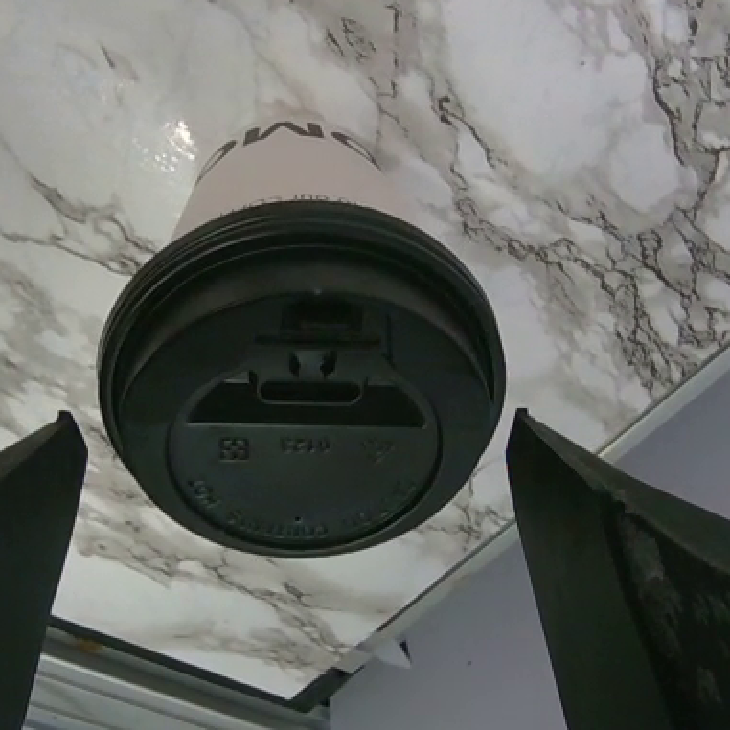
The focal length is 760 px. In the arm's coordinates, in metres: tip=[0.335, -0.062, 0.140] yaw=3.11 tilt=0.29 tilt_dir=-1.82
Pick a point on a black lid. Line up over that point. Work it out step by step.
Black lid: at (303, 374)
Where the gripper would land: (291, 409)
Error right in the image ~ 0.003 m
Error up in the image ~ 0.008 m
Image right, in the arm's axes = (cos(yaw), sin(yaw)) = (cos(3.11), sin(3.11)) = (-1.000, 0.032)
Image up, in the arm's axes = (-sin(yaw), cos(yaw)) = (-0.032, -1.000)
Move = error right * image right + error up * image up = 0.003 * (-1.000, 0.032) + 0.008 * (-0.032, -1.000) = (-0.003, -0.008) m
New position = tip + move = (0.335, -0.062) + (-0.003, -0.008) = (0.332, -0.070) m
Distance to move = sqrt((-0.003)**2 + (-0.008)**2) = 0.009 m
Lined up already (within 0.02 m)? 0.009 < 0.02, so yes
